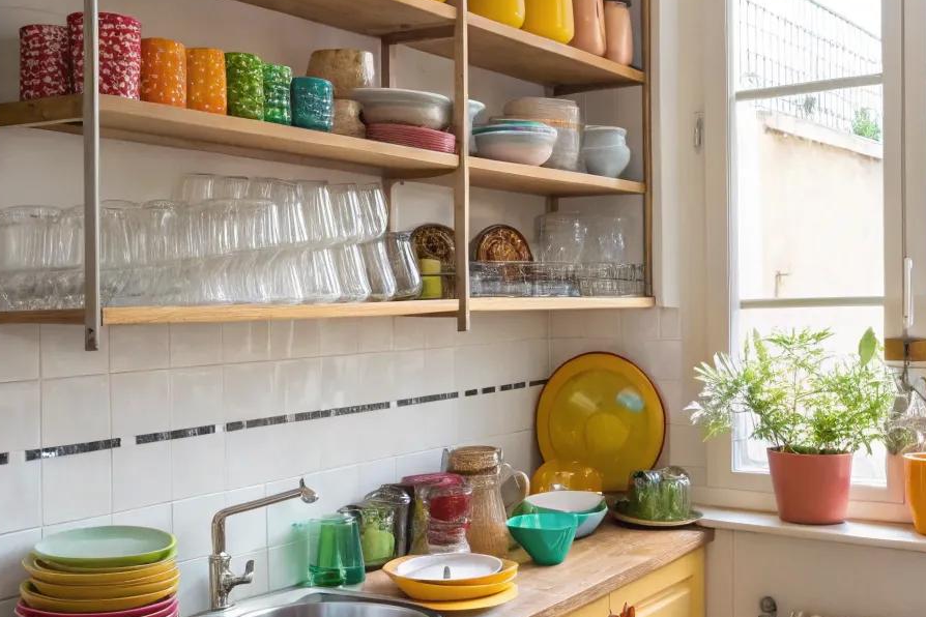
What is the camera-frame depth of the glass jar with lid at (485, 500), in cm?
250.4
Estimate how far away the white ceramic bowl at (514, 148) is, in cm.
253.5
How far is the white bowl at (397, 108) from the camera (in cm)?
221.5
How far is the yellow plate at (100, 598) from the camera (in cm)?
164.7
